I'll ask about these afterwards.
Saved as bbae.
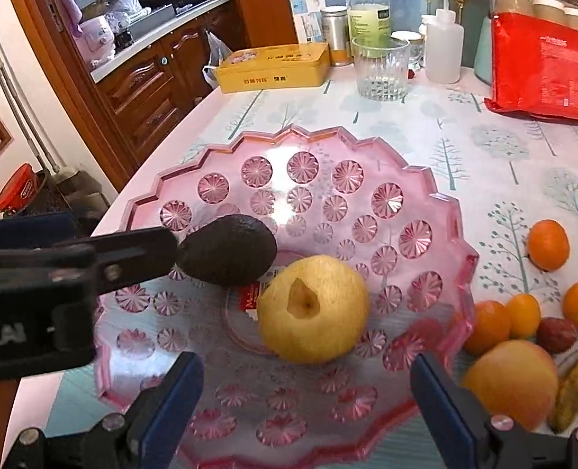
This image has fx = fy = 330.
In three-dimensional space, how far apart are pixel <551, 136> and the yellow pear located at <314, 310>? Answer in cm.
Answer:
approx. 44.0 cm
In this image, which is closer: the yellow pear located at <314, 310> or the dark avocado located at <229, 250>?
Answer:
the yellow pear
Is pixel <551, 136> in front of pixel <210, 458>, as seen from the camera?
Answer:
no
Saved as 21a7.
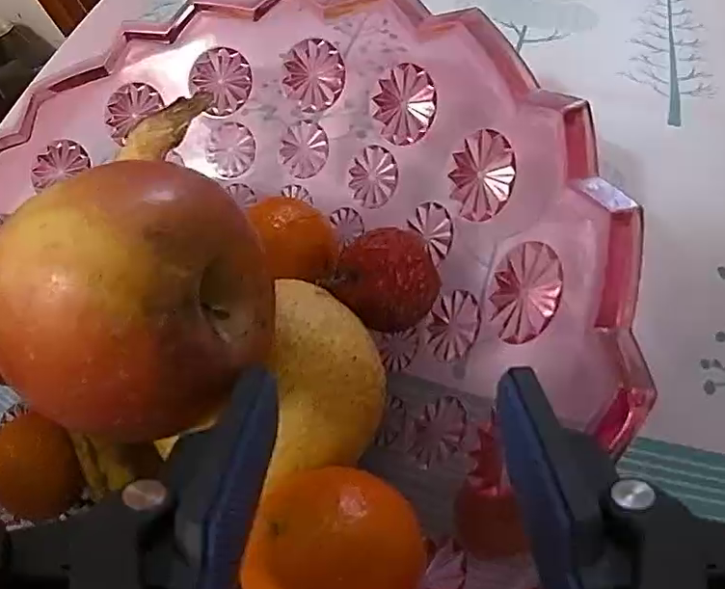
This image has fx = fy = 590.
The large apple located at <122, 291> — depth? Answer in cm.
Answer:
approx. 10.0 cm
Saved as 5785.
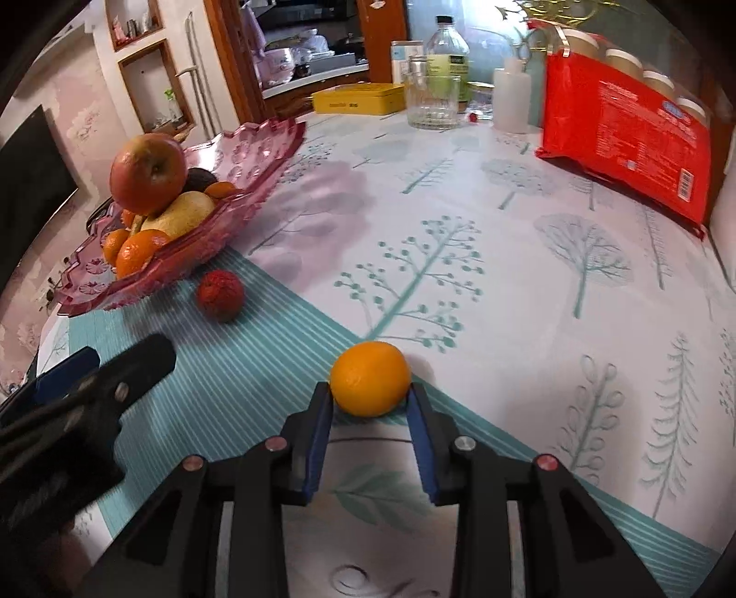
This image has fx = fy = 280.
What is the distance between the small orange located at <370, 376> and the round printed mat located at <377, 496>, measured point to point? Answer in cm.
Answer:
approx. 5.5 cm
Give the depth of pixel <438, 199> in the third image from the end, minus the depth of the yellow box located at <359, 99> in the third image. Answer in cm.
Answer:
-18.6 cm
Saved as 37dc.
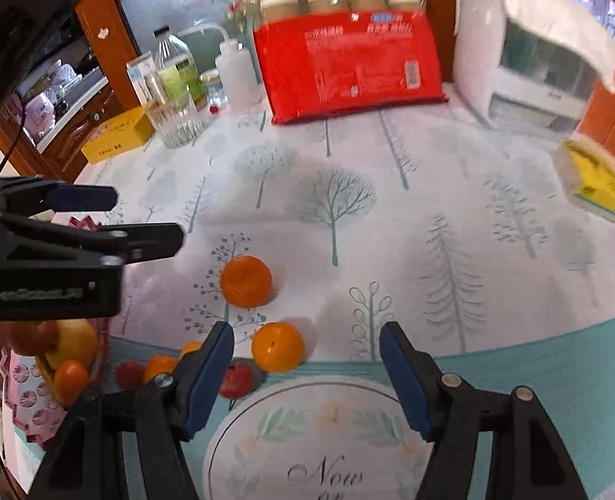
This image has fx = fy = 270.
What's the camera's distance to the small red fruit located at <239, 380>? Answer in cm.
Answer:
approx. 18.0 cm
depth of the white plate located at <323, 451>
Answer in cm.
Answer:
approx. 16.7 cm
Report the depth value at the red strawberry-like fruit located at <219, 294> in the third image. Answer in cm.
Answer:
approx. 15.1 cm
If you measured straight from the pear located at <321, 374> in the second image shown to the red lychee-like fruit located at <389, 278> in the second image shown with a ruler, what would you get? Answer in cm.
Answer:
approx. 4.3 cm
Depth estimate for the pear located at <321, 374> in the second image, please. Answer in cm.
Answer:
approx. 15.0 cm
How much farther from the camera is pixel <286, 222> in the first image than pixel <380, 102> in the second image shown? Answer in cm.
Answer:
8.4 cm
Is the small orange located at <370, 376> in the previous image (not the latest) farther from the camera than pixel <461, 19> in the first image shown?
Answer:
no
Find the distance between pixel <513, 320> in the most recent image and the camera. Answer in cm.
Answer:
approx. 19.5 cm
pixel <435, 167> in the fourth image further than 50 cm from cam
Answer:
no
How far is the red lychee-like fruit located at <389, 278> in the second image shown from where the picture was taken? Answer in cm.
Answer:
approx. 17.9 cm
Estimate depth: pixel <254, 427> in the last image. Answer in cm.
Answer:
approx. 18.2 cm
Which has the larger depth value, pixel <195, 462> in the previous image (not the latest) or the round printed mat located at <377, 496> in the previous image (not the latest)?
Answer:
the round printed mat located at <377, 496> in the previous image (not the latest)
